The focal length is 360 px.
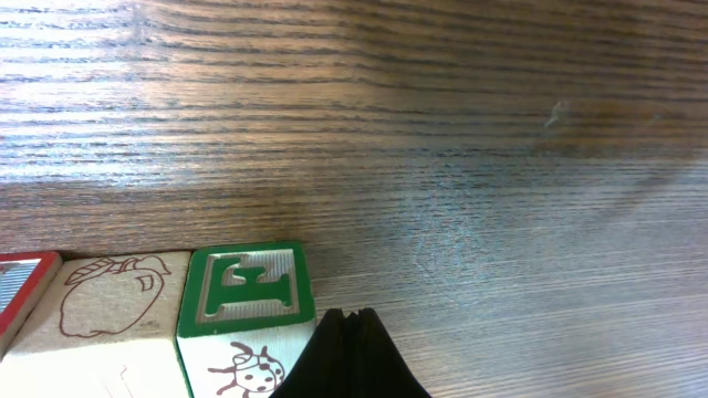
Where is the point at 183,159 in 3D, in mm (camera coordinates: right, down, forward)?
(-41, -10, 85)

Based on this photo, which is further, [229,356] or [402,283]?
[402,283]

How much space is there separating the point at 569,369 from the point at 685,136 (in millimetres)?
134

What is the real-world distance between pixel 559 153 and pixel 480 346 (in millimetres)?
93

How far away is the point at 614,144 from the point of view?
4.47 inches

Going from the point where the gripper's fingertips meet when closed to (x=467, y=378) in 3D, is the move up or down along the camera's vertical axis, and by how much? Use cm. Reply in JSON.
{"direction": "down", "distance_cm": 5.2}

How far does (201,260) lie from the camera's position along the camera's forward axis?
95mm

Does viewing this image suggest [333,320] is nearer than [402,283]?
Yes

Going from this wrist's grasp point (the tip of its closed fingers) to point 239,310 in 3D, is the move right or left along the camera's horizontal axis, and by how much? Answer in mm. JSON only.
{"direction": "left", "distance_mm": 26}

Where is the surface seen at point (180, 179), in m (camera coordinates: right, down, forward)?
(-0.043, -0.005, 0.088)

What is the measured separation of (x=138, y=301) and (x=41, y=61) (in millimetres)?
53

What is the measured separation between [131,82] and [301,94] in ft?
0.116

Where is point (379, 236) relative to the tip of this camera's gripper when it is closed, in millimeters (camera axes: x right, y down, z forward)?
(8, -23, 16)

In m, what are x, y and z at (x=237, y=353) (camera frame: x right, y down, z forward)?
(-0.027, 0.035, 0.081)

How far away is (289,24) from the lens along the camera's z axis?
0.076 meters

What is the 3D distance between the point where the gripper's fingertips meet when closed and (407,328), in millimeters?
52

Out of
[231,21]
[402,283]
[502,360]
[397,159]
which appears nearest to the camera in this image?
[231,21]

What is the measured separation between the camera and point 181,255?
0.315ft

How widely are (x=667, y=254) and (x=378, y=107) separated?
153 mm

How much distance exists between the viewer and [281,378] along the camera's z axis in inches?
3.46

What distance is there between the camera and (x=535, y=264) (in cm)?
13.7

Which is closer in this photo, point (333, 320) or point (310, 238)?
point (333, 320)

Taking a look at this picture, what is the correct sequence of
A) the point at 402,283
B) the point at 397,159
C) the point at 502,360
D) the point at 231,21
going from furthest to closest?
the point at 502,360 > the point at 402,283 > the point at 397,159 > the point at 231,21

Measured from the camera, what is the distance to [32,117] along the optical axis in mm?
74

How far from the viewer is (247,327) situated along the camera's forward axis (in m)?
0.079

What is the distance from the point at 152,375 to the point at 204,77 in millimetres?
67

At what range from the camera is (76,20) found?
0.067 m
